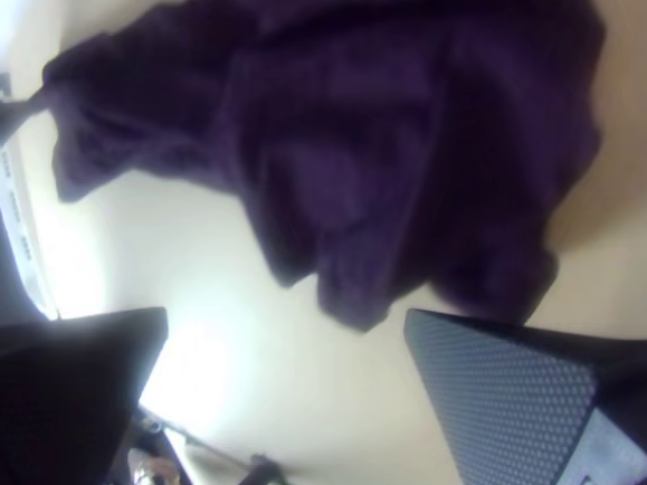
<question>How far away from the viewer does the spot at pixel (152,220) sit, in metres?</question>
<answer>Around 0.388 m.</answer>
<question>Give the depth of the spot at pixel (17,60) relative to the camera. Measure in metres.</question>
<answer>0.510 m.</answer>
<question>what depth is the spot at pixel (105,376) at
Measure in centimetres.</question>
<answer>Somewhere near 7.0 cm.</answer>
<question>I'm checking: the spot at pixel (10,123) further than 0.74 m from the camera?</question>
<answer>No</answer>
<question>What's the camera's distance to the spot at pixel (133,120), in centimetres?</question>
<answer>Somewhere near 28.5 cm.</answer>
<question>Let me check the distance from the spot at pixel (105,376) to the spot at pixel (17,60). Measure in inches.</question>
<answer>They're about 31.5 in apart.</answer>
